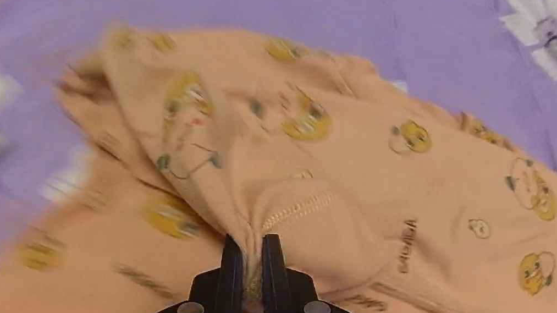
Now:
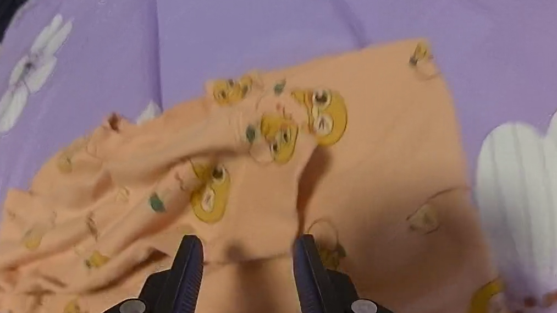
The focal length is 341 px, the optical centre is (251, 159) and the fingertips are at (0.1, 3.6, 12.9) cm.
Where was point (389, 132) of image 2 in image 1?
out of view
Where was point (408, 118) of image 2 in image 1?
out of view
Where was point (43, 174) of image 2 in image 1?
[221, 38]
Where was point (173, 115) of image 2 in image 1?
[432, 109]
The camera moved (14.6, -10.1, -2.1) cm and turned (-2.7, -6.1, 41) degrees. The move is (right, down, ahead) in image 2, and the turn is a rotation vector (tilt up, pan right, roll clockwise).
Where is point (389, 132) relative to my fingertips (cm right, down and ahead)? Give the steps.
Match in image 1: out of view, so can't triangulate
Depth ≈ 14.1 cm
Right of the camera ≈ 6.1 cm
Down from the camera ≈ -1.2 cm
From the fingertips = (right, down, depth) − fingertips = (6.1, -1.2, 14.1) − (0.1, 3.6, 12.9) = (6.0, -4.8, 1.2) cm
Is that point where the fingertips would close? no
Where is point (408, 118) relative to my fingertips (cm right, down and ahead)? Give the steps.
Match in image 1: out of view, so can't triangulate
Depth ≈ 13.9 cm
Right of the camera ≈ 7.0 cm
Down from the camera ≈ -1.8 cm
From the fingertips = (right, down, depth) − fingertips = (7.0, -1.8, 13.9) − (0.1, 3.6, 12.9) = (6.9, -5.4, 1.0) cm
Is that point where the fingertips would close? no
